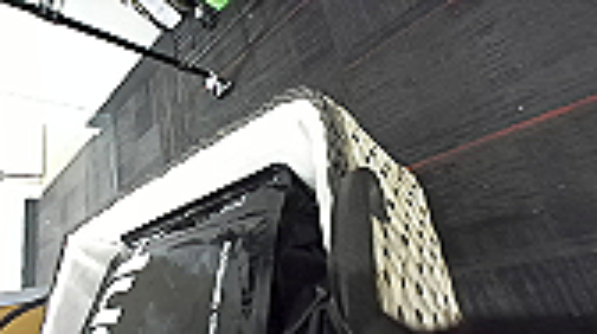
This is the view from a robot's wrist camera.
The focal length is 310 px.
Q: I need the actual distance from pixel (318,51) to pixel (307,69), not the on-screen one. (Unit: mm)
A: I get 60 millimeters.
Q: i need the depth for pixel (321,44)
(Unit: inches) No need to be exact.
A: Close to 37 inches.
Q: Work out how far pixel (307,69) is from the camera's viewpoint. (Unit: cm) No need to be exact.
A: It's 96 centimeters away.
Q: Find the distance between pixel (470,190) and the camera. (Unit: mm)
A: I'd say 644 millimeters.
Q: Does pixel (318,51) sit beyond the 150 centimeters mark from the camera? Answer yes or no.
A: no
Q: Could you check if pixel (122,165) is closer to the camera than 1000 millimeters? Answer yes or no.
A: no
